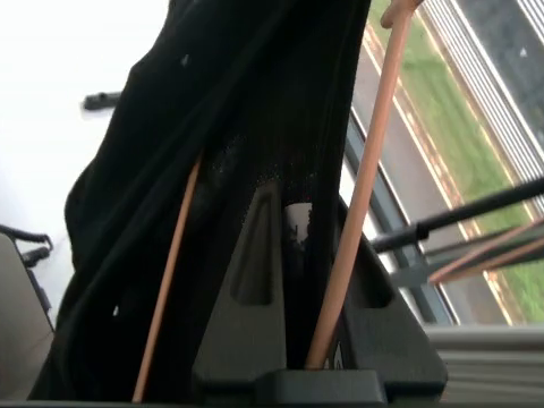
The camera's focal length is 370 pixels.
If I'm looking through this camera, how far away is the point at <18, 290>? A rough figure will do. 67 centimetres
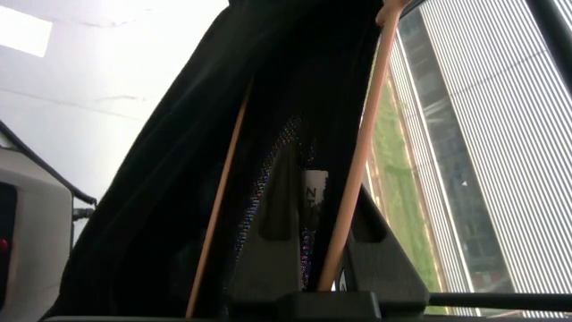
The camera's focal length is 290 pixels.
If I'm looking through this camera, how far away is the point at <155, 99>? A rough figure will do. 122 centimetres
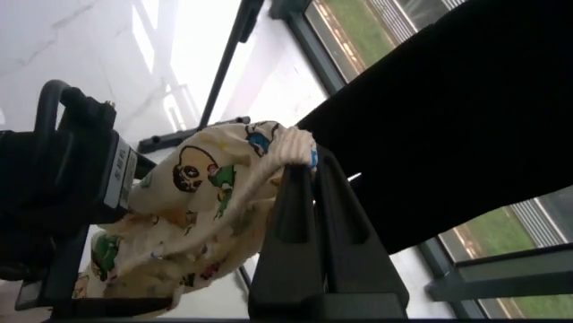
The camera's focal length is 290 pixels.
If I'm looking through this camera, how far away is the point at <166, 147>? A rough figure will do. 99 centimetres
